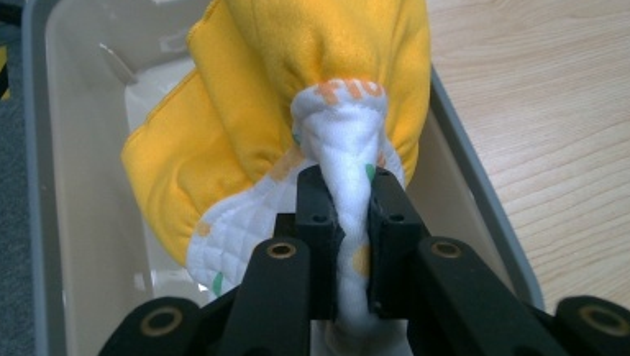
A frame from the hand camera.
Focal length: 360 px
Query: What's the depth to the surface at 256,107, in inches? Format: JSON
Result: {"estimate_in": 5.4}
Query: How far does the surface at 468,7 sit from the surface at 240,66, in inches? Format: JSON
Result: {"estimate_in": 9.7}
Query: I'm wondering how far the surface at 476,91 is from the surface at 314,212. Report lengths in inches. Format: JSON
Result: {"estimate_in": 9.4}
